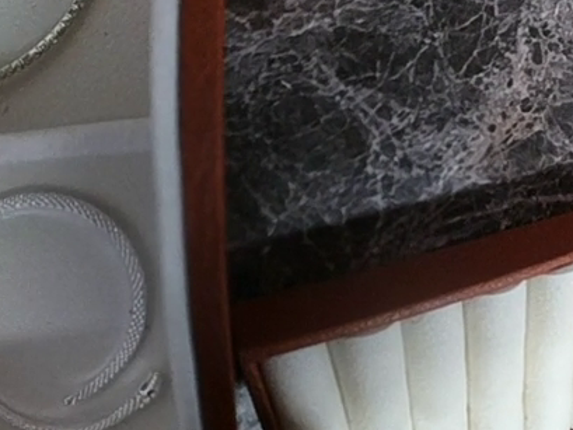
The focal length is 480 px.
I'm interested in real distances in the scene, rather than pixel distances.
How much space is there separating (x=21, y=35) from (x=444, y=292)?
0.10 metres

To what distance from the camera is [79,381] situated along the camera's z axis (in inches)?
4.08

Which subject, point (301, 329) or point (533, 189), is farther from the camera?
point (533, 189)

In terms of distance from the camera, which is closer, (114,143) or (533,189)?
(114,143)

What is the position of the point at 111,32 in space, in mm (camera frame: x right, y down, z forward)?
(-35, -37, 88)

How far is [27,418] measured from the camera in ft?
0.34

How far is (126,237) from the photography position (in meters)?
0.10

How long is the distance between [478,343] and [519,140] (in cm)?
5.2

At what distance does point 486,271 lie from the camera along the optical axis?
9.8 cm

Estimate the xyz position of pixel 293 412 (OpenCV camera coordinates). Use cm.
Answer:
(0.1, 4.2, 9.6)

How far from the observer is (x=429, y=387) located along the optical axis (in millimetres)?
99

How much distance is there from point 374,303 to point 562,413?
2.58 inches

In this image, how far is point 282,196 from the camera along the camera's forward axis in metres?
0.11

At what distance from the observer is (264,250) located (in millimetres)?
109

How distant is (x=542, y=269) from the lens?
95mm

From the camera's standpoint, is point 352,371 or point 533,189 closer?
point 352,371

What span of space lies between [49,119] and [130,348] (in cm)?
5.3
